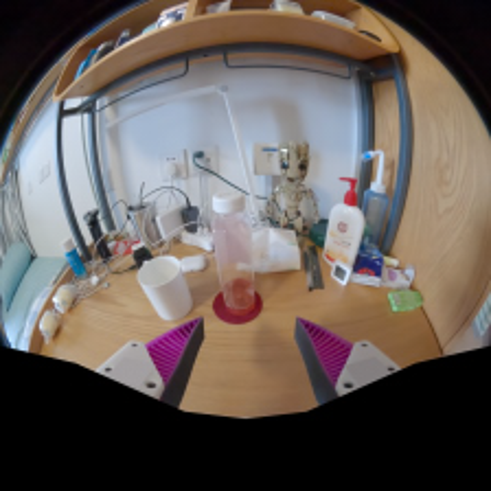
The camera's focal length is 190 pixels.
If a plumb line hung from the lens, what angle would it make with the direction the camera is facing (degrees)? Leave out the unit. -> 56
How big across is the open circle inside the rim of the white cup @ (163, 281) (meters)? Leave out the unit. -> 0.073
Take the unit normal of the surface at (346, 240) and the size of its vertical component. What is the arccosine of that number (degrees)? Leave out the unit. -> 90
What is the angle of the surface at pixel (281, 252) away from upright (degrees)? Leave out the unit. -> 20
